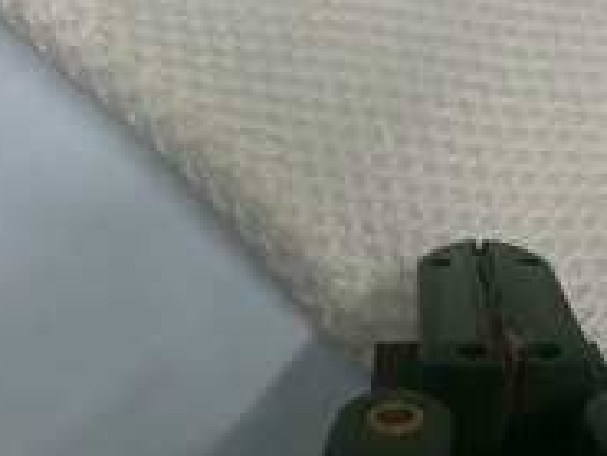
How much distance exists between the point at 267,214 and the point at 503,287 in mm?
47

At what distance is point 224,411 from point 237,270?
0.023 meters

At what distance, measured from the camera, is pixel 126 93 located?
13.1cm

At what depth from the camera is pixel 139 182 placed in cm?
12.8

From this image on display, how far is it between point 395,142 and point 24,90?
0.214 ft

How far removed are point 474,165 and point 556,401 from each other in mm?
64

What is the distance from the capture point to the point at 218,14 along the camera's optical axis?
14.0 cm

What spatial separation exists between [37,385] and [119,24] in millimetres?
65

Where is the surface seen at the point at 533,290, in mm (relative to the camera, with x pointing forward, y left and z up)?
(88, -29, -8)

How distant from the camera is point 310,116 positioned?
13.3 centimetres

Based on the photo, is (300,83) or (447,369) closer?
(447,369)

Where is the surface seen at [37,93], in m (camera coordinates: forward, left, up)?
(0.134, 0.045, 0.023)

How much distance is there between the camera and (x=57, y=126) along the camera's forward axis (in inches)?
5.18

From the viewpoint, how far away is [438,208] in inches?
4.97

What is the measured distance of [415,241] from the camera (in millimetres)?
118

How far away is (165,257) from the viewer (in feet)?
0.403

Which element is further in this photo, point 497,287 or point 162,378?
point 162,378

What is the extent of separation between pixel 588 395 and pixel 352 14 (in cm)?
9.1

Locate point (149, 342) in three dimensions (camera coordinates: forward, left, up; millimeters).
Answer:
(118, 24, -19)

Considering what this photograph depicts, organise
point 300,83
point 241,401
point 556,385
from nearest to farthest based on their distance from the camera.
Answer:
point 556,385
point 241,401
point 300,83

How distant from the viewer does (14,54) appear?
5.38 inches

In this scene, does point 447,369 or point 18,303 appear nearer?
point 447,369

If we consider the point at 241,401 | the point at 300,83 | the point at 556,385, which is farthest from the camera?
the point at 300,83
